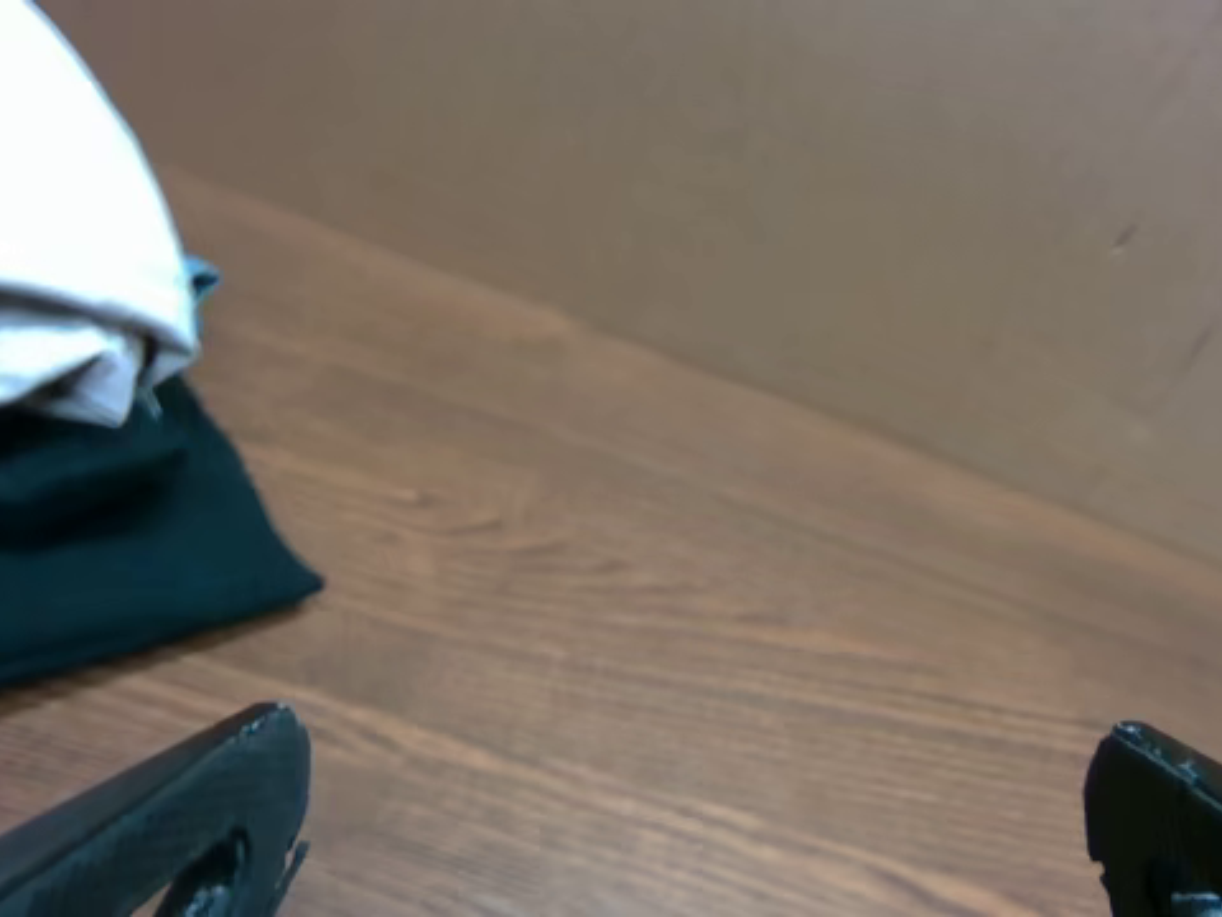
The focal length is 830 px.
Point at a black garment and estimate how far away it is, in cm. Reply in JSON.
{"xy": [82, 543], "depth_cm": 24.7}
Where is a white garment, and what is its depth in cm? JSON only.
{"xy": [36, 276], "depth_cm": 21.5}
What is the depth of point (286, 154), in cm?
55.0
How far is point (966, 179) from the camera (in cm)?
55.2
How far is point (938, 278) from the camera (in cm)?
58.5
